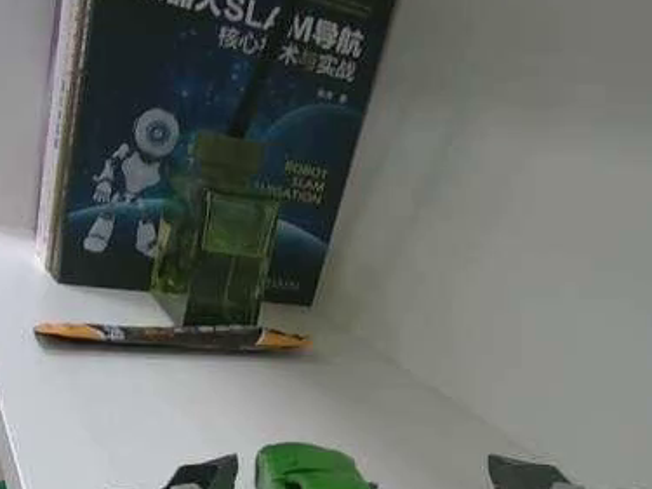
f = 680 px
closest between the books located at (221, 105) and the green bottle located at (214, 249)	green bottle
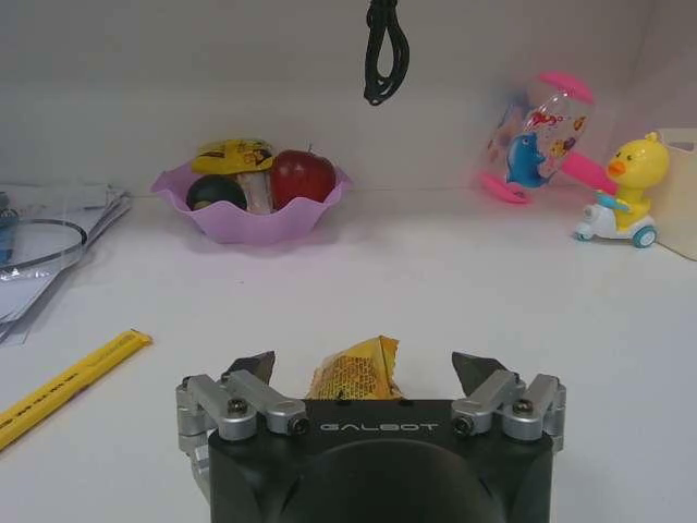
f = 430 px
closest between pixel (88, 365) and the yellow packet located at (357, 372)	yellow packet located at (357, 372)
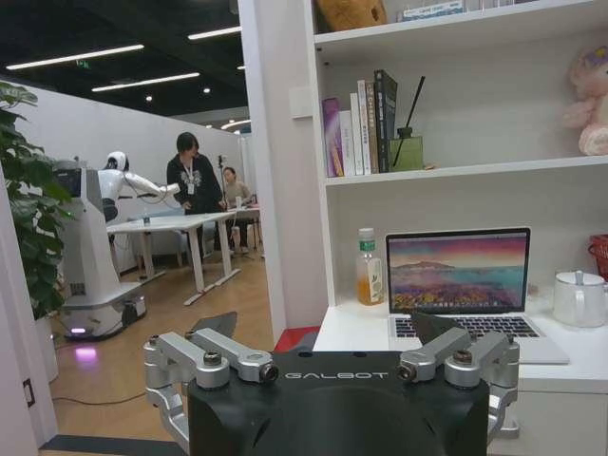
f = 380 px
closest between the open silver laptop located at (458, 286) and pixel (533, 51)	open silver laptop located at (458, 286)
